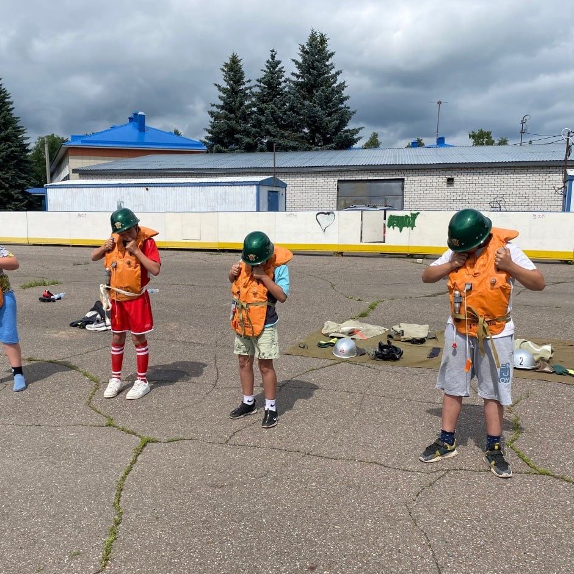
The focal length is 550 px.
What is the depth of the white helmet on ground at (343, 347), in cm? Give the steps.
Edge pixels: (332, 350), (357, 350)
Real size ~ 29.9 cm
Size in pixels = 357 - 332 = 25 px
Distance from the camera = focal length * real size / size in pixels = 550 * 29.9 / 25 = 657.8 cm
